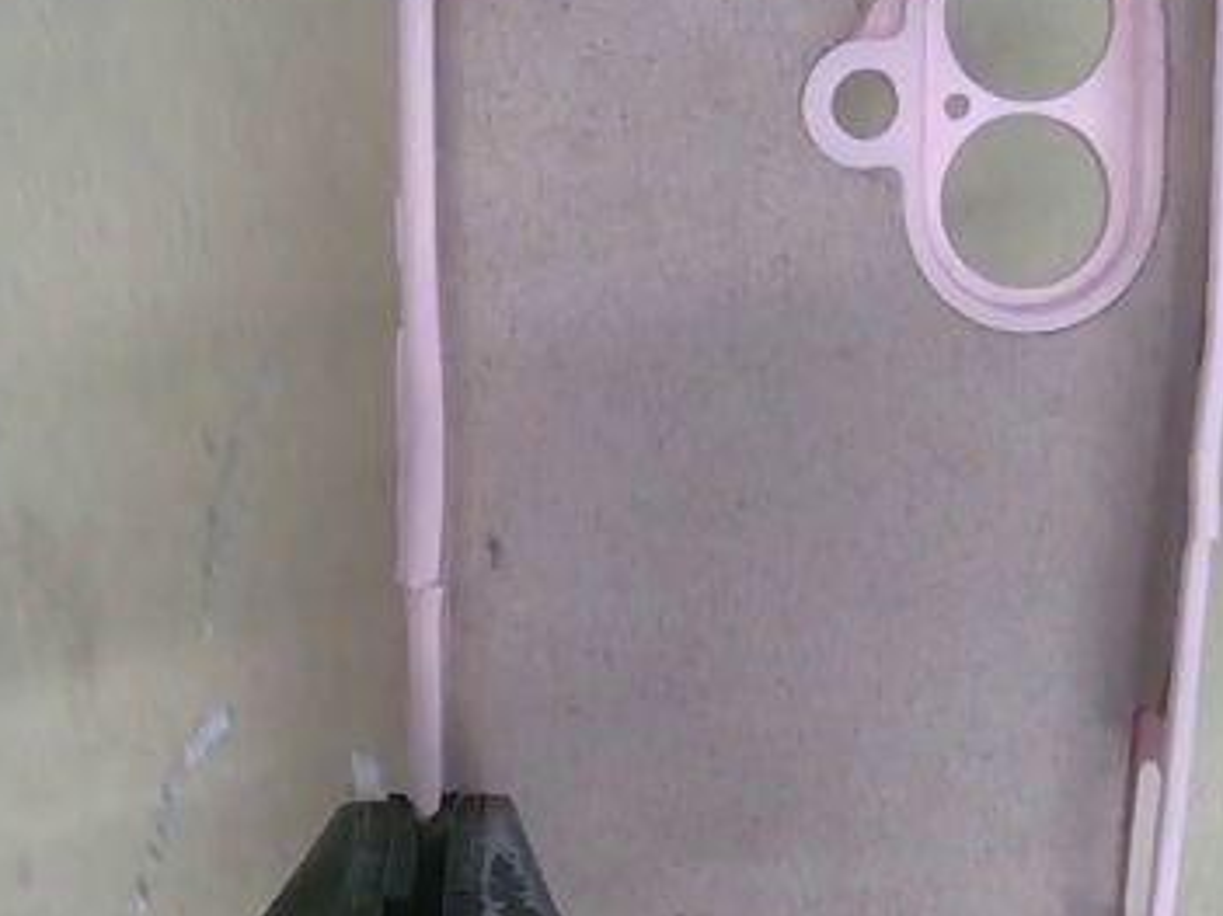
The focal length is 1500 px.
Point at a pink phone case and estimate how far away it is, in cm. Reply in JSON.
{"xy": [813, 471], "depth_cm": 14.7}
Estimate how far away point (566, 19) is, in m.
0.135
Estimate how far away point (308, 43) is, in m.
0.169
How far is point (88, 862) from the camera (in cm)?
19.1
